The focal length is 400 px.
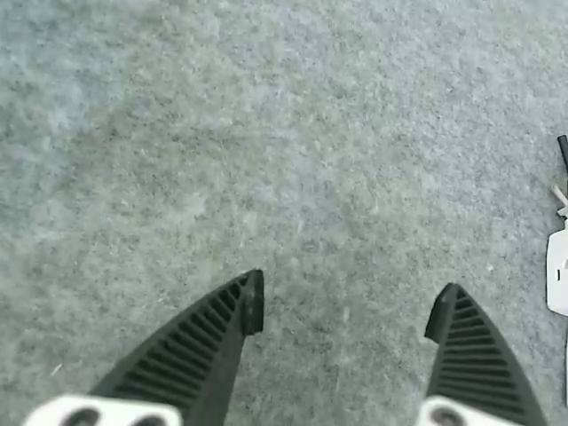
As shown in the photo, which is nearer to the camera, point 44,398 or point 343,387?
point 44,398

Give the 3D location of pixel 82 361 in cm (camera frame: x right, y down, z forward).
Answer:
(-6.6, 5.1, 13.6)

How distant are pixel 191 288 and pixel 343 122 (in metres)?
0.114

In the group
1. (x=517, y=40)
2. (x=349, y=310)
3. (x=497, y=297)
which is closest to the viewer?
(x=349, y=310)

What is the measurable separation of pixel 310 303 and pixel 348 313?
0.060ft

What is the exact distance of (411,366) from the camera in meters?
0.177

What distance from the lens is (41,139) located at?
154 mm

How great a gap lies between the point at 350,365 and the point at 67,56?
174 mm

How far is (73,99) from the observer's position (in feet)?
0.533

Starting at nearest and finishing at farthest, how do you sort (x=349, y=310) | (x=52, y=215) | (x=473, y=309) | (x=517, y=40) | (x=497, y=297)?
(x=473, y=309)
(x=52, y=215)
(x=349, y=310)
(x=497, y=297)
(x=517, y=40)

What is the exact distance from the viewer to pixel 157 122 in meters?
0.172

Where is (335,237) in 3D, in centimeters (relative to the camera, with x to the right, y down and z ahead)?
(2.6, 1.2, 18.4)

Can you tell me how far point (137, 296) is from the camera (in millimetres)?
148

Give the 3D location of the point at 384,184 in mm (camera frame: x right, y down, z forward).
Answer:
(54, -14, 204)

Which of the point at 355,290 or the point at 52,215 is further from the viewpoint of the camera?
the point at 355,290

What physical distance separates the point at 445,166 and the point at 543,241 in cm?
7.4

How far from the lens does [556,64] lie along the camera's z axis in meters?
0.299

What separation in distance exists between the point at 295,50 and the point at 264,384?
0.163m

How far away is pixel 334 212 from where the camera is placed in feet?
0.618

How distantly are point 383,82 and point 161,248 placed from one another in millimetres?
154

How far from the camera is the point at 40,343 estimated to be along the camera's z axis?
13.3 centimetres

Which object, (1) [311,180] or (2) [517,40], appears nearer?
(1) [311,180]

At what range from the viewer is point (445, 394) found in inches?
3.35
